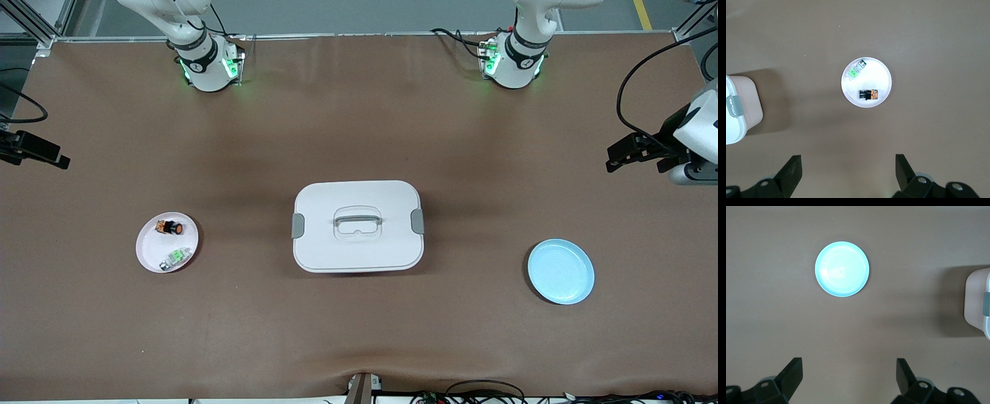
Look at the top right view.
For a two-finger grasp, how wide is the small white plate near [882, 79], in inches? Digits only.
7
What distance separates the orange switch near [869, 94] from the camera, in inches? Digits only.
23
